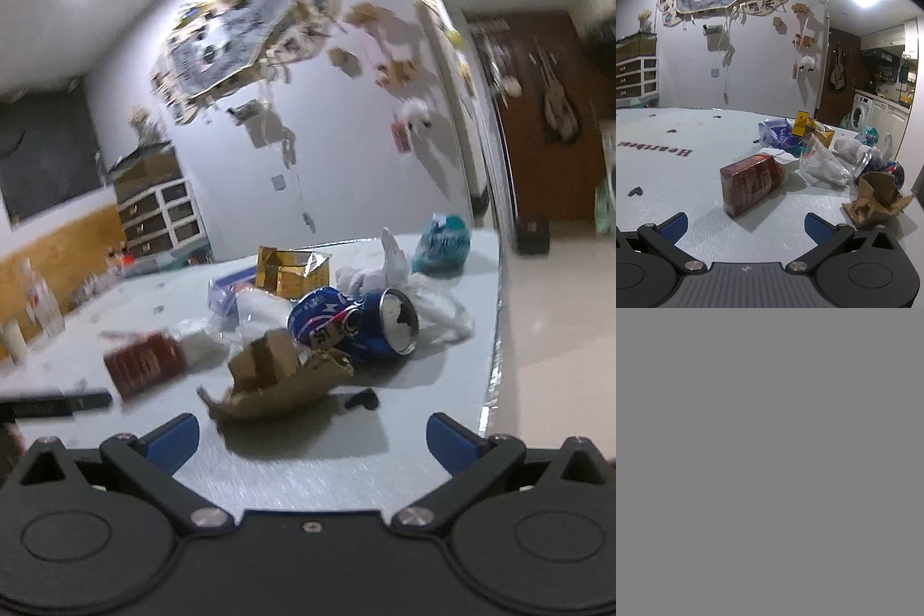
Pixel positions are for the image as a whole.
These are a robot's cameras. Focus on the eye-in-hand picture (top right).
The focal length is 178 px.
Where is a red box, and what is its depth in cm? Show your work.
Pixel: (751, 186)
Endpoints: (741, 160), (758, 202)
Span in the image = √((758 - 741)² + (202 - 160)²) = 45 px
Real span ≈ 6.0 cm
Depth = focal length × real span / span in the image = 178 × 6.0 / 45 = 23.7 cm
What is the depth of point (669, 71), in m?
1.066
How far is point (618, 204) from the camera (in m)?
0.208
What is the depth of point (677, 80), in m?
1.099
